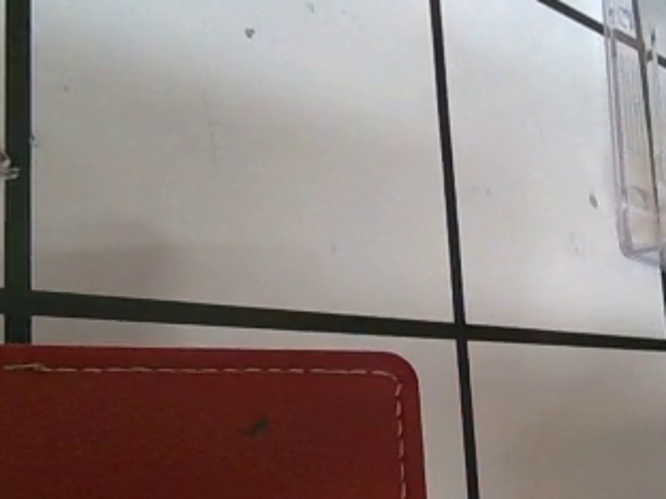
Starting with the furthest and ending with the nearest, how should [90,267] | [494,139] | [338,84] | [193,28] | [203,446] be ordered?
1. [494,139]
2. [338,84]
3. [193,28]
4. [90,267]
5. [203,446]

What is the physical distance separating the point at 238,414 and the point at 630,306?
171 mm

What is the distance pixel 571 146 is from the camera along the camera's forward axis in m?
0.241

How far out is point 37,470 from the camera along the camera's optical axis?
0.101 m

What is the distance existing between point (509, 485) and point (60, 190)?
4.70 inches

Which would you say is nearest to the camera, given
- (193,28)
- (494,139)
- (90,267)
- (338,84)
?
(90,267)

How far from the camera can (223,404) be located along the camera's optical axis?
10.7 centimetres

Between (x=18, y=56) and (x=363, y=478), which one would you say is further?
(x=18, y=56)

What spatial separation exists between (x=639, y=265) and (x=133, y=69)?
0.166m

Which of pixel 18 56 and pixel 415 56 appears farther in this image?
pixel 415 56

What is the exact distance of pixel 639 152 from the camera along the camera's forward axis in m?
0.266

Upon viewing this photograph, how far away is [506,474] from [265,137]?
0.313ft

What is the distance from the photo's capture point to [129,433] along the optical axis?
0.340ft

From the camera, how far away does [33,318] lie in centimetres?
13.3

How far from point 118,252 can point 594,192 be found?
0.151 meters

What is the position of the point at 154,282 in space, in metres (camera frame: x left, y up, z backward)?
(0.030, -0.006, -0.147)

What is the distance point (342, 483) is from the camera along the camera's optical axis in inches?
4.26

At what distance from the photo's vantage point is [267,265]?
163mm

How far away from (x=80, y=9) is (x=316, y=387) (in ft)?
0.265

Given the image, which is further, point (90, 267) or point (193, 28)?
point (193, 28)

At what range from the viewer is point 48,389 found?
10.3 centimetres

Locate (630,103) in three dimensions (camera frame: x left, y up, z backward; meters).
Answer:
(-0.096, 0.047, -0.268)

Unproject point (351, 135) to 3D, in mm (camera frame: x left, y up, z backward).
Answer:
(-4, 24, -185)
